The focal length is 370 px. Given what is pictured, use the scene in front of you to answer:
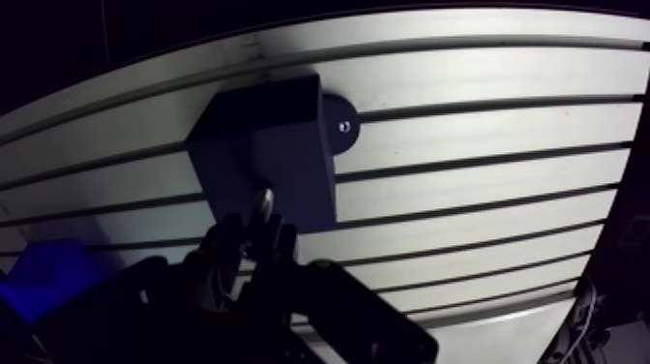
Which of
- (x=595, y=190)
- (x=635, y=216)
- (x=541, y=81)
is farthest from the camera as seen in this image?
(x=635, y=216)

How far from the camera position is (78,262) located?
335 mm

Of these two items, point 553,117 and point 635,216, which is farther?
point 635,216

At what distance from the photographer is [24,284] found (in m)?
0.284

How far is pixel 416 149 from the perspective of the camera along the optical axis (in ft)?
0.901

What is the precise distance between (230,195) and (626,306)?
3.442 meters

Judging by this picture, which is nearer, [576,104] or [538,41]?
[538,41]

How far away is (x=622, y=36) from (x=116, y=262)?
1.745 feet

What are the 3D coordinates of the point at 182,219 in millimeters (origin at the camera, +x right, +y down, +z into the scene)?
(-126, 25, 319)

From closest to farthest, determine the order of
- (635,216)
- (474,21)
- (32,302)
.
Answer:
(474,21)
(32,302)
(635,216)

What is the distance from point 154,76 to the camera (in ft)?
0.775

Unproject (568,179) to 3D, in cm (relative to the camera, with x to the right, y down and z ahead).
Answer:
(23.0, -1.2, 29.0)

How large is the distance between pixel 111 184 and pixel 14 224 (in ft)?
0.632

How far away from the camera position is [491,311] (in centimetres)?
41.2

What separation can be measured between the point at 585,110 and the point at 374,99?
0.184 meters

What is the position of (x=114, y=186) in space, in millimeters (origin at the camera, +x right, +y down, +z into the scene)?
(-185, -5, 295)

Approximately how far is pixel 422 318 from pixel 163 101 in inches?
14.32

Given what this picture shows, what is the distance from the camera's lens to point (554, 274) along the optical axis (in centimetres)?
37.5

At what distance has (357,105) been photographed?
25.3cm

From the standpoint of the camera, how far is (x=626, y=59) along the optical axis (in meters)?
0.214

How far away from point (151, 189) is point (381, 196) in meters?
0.197

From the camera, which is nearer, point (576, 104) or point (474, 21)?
point (474, 21)

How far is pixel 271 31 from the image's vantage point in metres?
0.221
